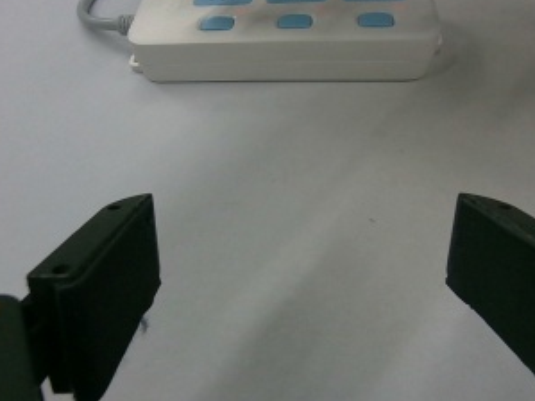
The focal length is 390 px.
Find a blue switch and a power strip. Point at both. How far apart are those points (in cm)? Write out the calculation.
Blue switch: at (213, 22), depth ≈ 20.8 cm
Power strip: at (297, 25), depth ≈ 20.2 cm
Offset in the image plane ≈ 4.5 cm
Depth offset = 20.8 − 20.2 = 0.6 cm
Straight-line distance = √(offset in the image plane² + depth offset²) = √(4.5² + 0.6²) = 4.5 cm
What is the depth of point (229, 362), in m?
0.142
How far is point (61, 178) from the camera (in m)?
0.198
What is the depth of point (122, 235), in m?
0.079
